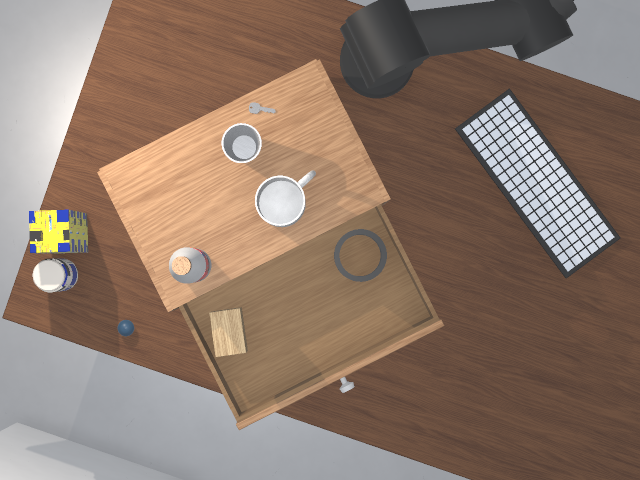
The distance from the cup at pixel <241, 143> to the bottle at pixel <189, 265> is 0.32 m.
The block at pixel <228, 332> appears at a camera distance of 2.43 m.
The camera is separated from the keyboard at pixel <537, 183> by 2.61 m.
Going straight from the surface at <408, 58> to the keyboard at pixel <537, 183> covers 0.44 m.
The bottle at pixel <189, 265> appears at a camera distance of 2.16 m.
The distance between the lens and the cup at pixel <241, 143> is 2.39 m.
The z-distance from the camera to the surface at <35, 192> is 3.22 m.
